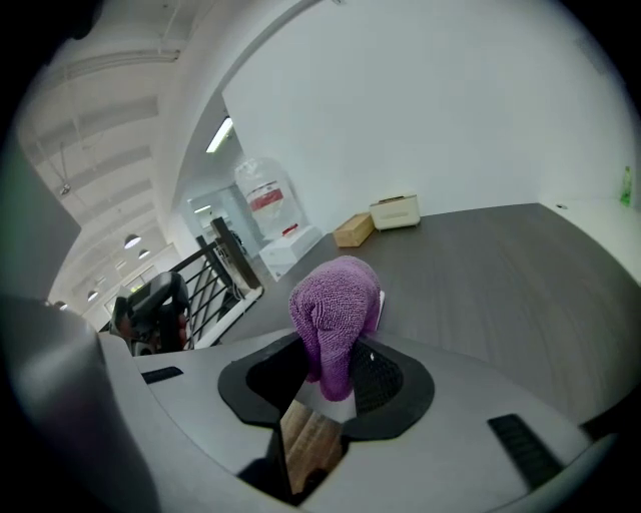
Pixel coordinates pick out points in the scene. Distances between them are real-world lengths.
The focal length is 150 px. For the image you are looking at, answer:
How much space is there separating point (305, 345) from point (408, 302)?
288 millimetres

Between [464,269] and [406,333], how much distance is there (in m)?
0.230

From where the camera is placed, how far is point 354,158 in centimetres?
66.4

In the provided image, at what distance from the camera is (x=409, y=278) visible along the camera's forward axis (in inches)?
14.16

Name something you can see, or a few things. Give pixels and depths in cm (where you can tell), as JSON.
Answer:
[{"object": "remote", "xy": [382, 298]}, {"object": "cloth", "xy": [336, 311], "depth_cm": 7.9}]

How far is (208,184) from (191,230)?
1397mm

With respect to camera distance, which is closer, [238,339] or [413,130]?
[238,339]

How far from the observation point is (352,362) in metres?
0.087

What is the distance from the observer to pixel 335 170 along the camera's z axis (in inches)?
29.15

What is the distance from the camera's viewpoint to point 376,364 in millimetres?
66

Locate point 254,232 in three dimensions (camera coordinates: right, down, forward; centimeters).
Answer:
(-203.6, -58.5, 403.8)

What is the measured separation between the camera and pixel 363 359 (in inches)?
3.00

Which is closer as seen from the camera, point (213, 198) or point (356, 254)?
point (356, 254)

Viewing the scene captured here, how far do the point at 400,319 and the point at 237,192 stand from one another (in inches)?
183.55

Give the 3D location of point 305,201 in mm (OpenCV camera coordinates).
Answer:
(-129, -328, 924)

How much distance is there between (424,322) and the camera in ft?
0.789

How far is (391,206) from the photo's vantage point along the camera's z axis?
58.4cm

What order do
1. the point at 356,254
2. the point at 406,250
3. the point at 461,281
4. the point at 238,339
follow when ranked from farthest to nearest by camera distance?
the point at 356,254, the point at 406,250, the point at 238,339, the point at 461,281
